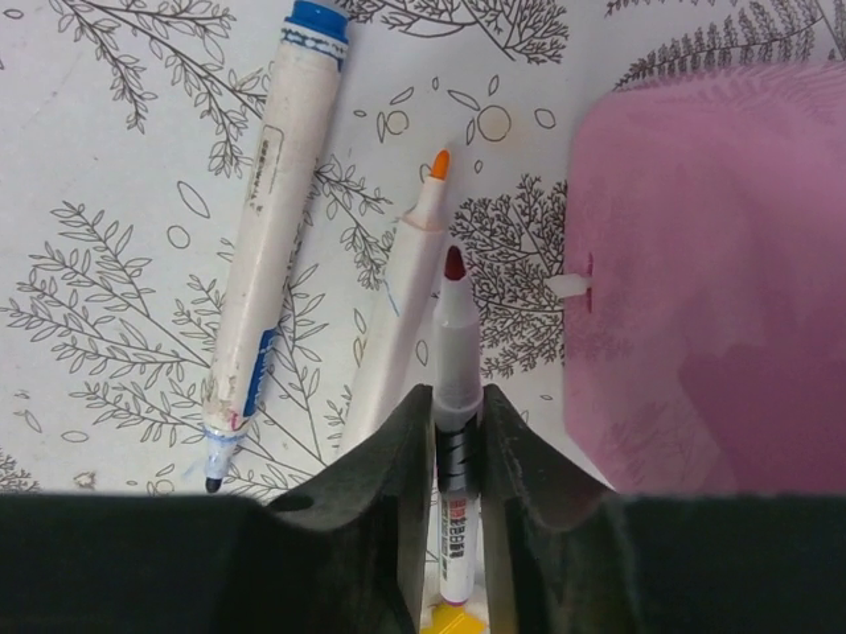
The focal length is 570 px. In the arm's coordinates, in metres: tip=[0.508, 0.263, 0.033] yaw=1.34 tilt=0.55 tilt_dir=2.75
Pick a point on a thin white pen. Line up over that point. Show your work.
Thin white pen: pixel (458, 330)
Going straight down, the gripper lands at: (447, 355)
Gap right in the image ≈ -0.001 m
Gap up in the image ≈ 0.025 m
Image right, in the arm's axes = (cos(yaw), sin(yaw)) = (cos(1.34), sin(1.34)) = (0.229, 0.973)
Image up, in the arm's axes = (-sin(yaw), cos(yaw)) = (-0.973, 0.229)
Move = gap right × image right + gap up × image up = -0.001 × (0.229, 0.973) + 0.025 × (-0.973, 0.229) = (-0.025, 0.005) m
Goal = tip + move = (0.508, 0.263) + (-0.025, 0.005) = (0.483, 0.268) m
Length of the move = √((-0.025)² + 0.005²) = 0.025 m
Already lined up (within 0.02 m)? 0.025 ≥ 0.02, so no
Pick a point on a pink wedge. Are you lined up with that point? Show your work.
Pink wedge: pixel (804, 264)
Going straight down, the gripper lands at: (447, 355)
Gap right in the image ≈ 0.047 m
Gap up in the image ≈ 0.047 m
Image right, in the arm's axes = (cos(yaw), sin(yaw)) = (cos(1.34), sin(1.34)) = (0.229, 0.973)
Image up, in the arm's axes = (-sin(yaw), cos(yaw)) = (-0.973, 0.229)
Move = gap right × image right + gap up × image up = 0.047 × (0.229, 0.973) + 0.047 × (-0.973, 0.229) = (-0.035, 0.056) m
Goal = tip + move = (0.508, 0.263) + (-0.035, 0.056) = (0.473, 0.319) m
Length of the move = √((-0.035)² + 0.056²) = 0.066 m
Lined up (within 0.02 m)? 0.066 ≥ 0.02, so no
